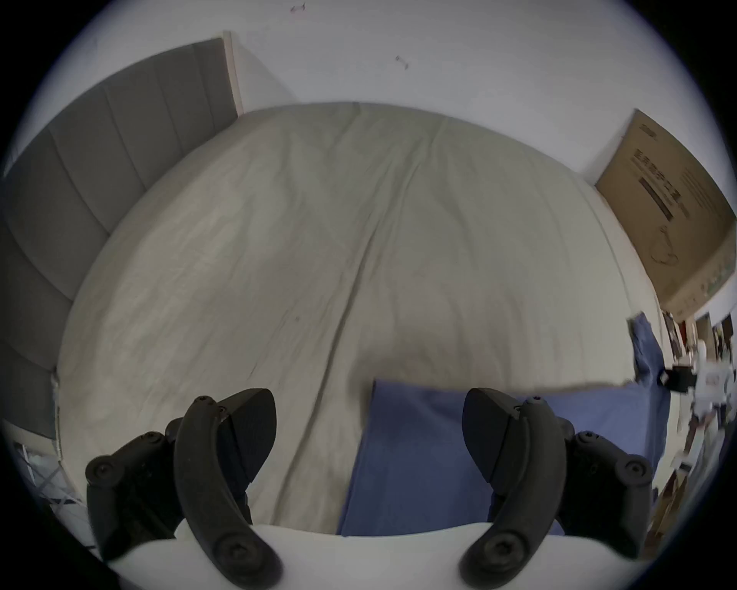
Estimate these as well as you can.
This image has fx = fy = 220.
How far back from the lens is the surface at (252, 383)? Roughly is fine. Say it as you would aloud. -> One hundred forty millimetres
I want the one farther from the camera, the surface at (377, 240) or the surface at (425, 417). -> The surface at (377, 240)
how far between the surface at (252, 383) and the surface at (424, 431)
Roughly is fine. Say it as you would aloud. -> One hundred thirty millimetres
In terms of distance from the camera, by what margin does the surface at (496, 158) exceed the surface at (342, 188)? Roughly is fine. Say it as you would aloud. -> One hundred fifteen millimetres
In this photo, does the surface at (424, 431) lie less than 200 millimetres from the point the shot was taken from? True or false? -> True
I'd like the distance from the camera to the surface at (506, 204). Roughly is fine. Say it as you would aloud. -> Two hundred seventy-five millimetres
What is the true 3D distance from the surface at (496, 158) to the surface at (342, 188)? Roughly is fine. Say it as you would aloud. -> Three hundred seventy-nine millimetres
